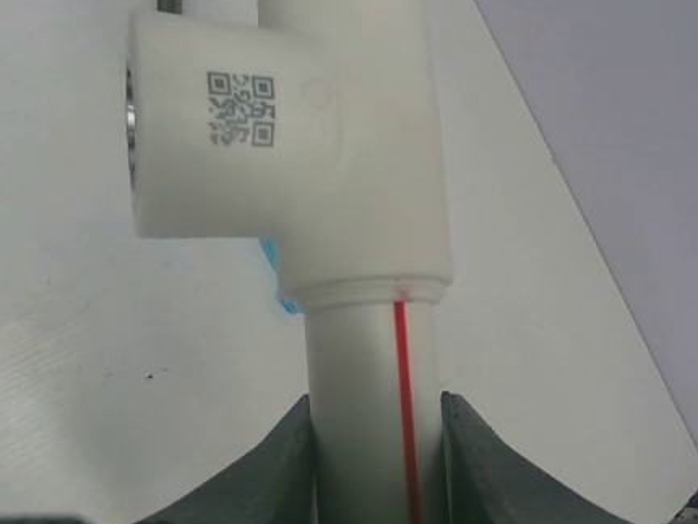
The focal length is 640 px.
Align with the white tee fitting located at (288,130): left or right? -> Left.
